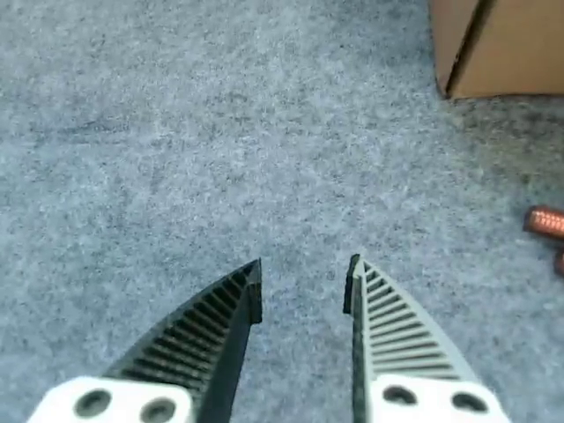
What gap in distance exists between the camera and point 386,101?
0.523 feet

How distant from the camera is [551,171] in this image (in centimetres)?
14.2

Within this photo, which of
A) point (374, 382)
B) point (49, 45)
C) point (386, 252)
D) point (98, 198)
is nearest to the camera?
point (374, 382)

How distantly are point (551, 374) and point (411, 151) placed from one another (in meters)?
0.087

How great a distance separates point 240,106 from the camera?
16.9 cm

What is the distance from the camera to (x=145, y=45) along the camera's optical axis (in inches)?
7.27

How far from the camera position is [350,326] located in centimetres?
13.8

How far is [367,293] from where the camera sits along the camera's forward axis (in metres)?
0.107

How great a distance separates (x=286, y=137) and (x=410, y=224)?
0.059 m

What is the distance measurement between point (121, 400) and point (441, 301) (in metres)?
0.105

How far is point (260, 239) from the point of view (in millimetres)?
151

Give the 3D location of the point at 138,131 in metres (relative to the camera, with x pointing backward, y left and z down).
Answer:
(-0.172, 0.062, -0.034)

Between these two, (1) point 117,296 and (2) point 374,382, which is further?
(1) point 117,296

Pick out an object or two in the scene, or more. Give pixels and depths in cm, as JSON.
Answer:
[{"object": "grey carpet", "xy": [177, 132], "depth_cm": 16.9}]

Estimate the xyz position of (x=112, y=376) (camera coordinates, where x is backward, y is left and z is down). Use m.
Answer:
(-0.079, 0.034, 0.033)

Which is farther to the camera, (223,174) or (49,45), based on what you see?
(49,45)

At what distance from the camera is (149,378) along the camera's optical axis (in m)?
0.080
